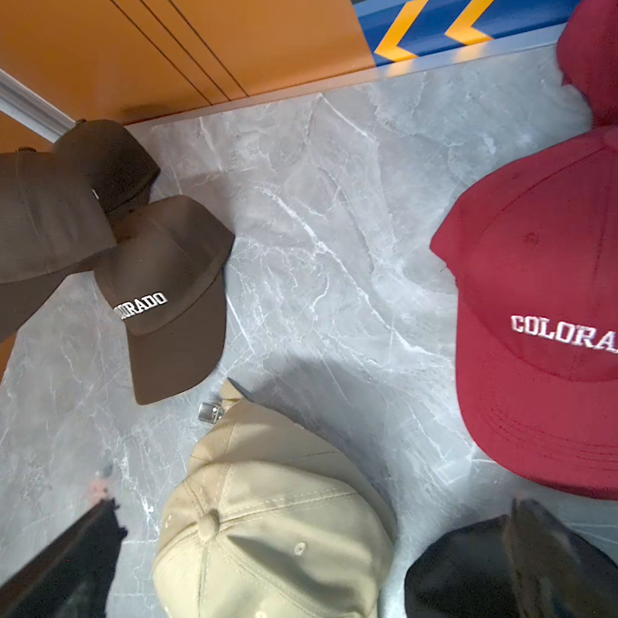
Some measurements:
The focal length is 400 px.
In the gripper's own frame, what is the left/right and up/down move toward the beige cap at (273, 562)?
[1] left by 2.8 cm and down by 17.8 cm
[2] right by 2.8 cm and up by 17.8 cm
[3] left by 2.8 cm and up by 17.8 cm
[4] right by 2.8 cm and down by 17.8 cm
1
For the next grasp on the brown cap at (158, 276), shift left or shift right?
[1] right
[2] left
2
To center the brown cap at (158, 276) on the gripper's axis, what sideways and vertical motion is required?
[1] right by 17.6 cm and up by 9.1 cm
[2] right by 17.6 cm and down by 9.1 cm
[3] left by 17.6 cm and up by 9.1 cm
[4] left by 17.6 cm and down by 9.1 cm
4
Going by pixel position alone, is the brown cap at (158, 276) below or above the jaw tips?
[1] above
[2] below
1
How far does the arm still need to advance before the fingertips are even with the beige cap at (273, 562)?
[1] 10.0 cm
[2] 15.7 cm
1
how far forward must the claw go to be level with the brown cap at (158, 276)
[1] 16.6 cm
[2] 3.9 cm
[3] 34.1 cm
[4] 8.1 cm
3
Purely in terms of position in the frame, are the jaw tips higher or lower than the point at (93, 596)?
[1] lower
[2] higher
2
